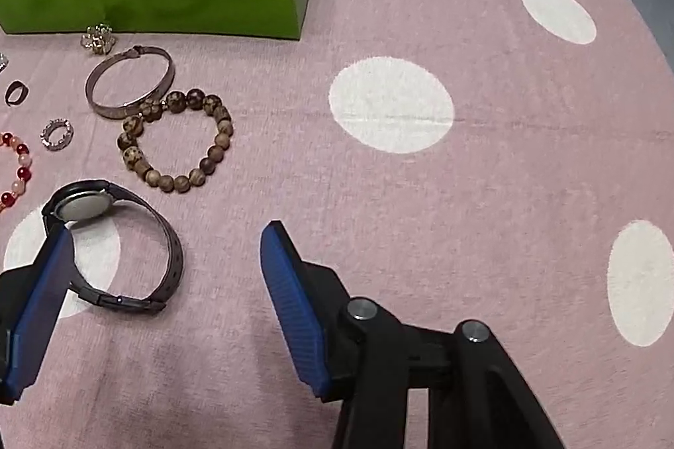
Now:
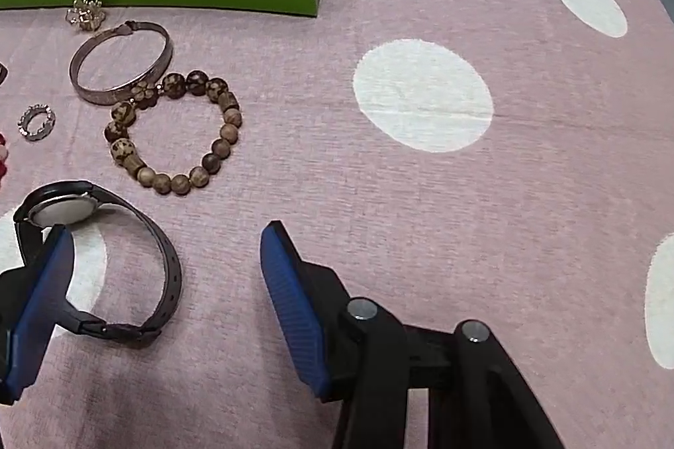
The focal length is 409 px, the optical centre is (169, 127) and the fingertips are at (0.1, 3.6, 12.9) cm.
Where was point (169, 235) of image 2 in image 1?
[173, 226]
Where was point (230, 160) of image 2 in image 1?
[223, 163]
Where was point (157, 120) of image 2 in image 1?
[162, 131]
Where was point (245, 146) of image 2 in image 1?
[236, 151]
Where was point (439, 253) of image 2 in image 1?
[402, 237]
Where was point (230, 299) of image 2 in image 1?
[222, 276]
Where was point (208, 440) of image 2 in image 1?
[205, 396]
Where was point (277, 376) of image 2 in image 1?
[263, 340]
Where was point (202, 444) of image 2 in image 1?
[200, 399]
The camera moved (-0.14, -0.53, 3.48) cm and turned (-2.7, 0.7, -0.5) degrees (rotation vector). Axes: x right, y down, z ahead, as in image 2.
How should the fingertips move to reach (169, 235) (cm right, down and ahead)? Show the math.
Match in image 1: (173, 226)
Lens distortion: small
Corrected for the turn = (173, 226) rotated by (2.7, -0.7, 0.5) degrees = (167, 206)
Disparity in y = 206 - 235 = -29 px
Pixels from centre = 206 - 127 = 79 px
Depth = (focal length * move down - pixels from centre * move ahead) / disparity = (409 * (-0.53) - 79 * 3.48) / (-29) = (-216.77 - 274.92) / (-29) = -491.69 / (-29) = 17.0 cm
Right of the camera = (x - centre x) * depth / focal length = (169 - 169) * 17.0 / 409 = 0.0 cm
Down from the camera = (y - centre y) * depth / focal length = (235 - 127) * 17.0 / 409 = 4.5 cm
From the fingertips = (right, down, depth) - fingertips = (0.0, 4.5, 17.0) - (0.1, 3.6, 12.9) = (-0.1, 0.9, 4.1) cm
Between the fingers? no
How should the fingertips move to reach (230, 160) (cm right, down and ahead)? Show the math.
Match in image 1: (223, 163)
Lens distortion: small
Corrected for the turn = (223, 163) rotated by (2.7, -0.7, 0.5) degrees = (218, 144)
Disparity in y = 144 - 160 = -16 px
Pixels from centre = 144 - 127 = 17 px
Depth = (focal length * move down - pixels from centre * move ahead) / disparity = (409 * (-0.53) - 17 * 3.48) / (-16) = (-216.77 - 59.16) / (-16) = -275.93 / (-16) = 17.2 cm
Right of the camera = (x - centre x) * depth / focal length = (230 - 169) * 17.2 / 409 = 2.6 cm
Down from the camera = (y - centre y) * depth / focal length = (160 - 127) * 17.2 / 409 = 1.4 cm
From the fingertips = (right, down, depth) - fingertips = (2.6, 1.4, 17.2) - (0.1, 3.6, 12.9) = (2.5, -2.2, 4.3) cm
Between the fingers? no
